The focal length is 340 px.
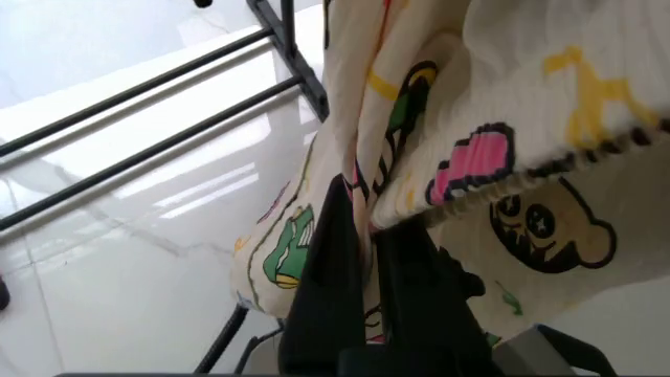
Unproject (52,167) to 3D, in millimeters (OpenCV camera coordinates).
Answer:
(-535, -41, 645)

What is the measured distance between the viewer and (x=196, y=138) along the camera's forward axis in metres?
0.681

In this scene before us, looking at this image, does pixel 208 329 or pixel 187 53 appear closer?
pixel 208 329

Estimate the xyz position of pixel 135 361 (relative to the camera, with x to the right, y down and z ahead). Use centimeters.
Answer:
(-33.2, 29.2, 56.8)

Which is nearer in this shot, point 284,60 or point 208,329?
point 208,329

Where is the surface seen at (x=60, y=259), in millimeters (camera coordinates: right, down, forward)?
(-486, 127, 601)

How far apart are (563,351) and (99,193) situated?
2.603 feet

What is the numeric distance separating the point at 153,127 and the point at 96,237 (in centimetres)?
23.3

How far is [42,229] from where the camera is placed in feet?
2.009

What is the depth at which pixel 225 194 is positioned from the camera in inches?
25.91

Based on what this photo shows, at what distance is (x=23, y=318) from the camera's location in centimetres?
57.1

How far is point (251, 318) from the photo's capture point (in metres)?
0.605

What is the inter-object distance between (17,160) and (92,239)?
0.719 ft

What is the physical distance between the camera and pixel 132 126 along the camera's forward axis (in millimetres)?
678

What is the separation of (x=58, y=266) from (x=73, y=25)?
506 millimetres

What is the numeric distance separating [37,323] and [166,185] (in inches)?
12.08

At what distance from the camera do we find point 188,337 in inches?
23.06

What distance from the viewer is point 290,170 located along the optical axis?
690mm

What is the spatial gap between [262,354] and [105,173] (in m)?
0.475

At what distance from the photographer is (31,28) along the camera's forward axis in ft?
2.328
